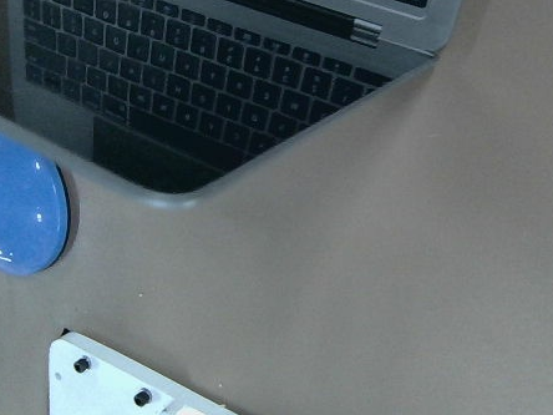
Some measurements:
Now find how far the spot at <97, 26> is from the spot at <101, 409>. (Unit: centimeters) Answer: Looks like 35.5 centimeters.
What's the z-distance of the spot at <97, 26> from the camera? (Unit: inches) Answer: I'd say 8.5 inches.
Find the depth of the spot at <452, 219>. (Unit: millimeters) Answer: That's 306 millimeters.
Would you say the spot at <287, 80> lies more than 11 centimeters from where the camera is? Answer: Yes
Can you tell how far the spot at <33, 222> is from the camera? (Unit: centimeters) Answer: Looks like 45.9 centimeters.
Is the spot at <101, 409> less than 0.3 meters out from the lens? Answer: No
